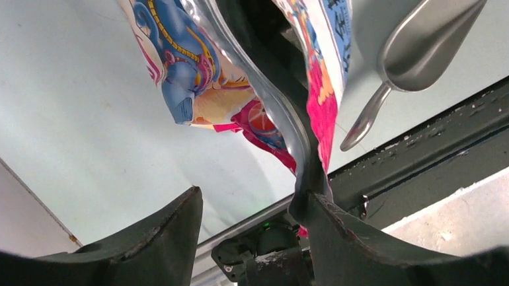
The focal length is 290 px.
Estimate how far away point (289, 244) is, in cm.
36.8
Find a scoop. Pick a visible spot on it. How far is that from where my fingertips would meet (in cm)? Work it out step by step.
Where the fingertips would meet: pixel (250, 193), depth ~ 14.9 cm
Scoop: pixel (425, 39), depth ~ 34.7 cm
Ahead = object depth - fingertip depth = 34.7 - 14.9 = 19.8 cm
Right of the fingertips ~ 21.2 cm
Down from the fingertips ~ -16.5 cm
Straight-line distance = sqrt(ahead**2 + right**2 + down**2) = sqrt(19.8**2 + 21.2**2 + (-16.5)**2) = 33.4 cm
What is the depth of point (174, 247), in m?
0.102
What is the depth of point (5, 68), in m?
0.350
